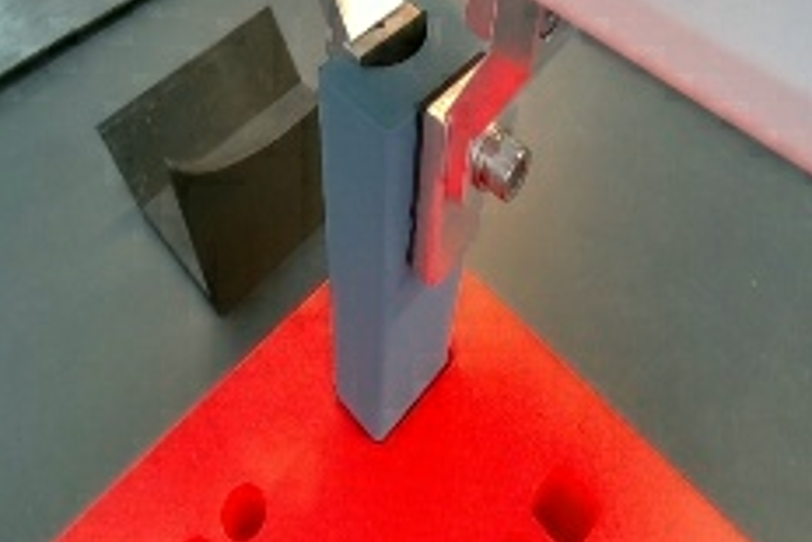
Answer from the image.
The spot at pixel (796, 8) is 0.191 m above the table.
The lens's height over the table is 0.222 m.
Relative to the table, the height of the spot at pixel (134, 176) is 0.016 m.
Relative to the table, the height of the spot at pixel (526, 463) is 0.050 m.
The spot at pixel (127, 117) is 0.034 m above the table.
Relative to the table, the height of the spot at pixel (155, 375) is 0.000 m.
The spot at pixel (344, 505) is 0.050 m above the table.
